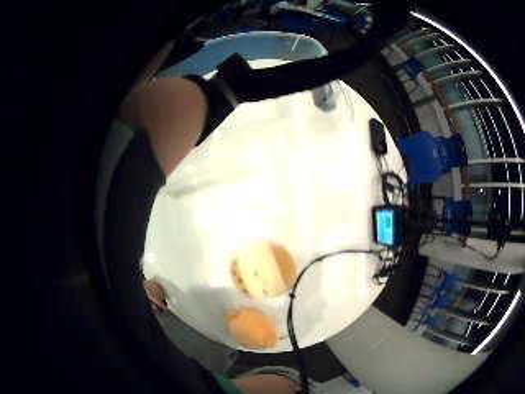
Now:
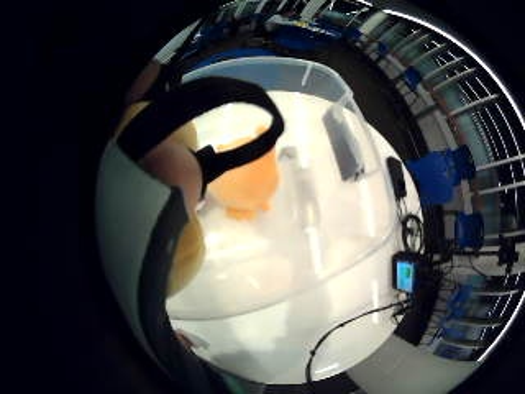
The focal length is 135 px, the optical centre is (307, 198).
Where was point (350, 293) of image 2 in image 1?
[326, 229]
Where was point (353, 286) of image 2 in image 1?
[329, 222]
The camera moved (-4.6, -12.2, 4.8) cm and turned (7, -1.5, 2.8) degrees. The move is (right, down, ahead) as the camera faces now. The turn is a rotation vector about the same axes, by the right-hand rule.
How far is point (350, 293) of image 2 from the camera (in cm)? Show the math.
Same point in image 1: (326, 229)
Lens distortion: too large to triangulate
Depth ≈ 27.2 cm
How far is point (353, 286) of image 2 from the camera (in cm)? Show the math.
Same point in image 1: (329, 222)
Lens distortion: too large to triangulate
Depth ≈ 27.8 cm
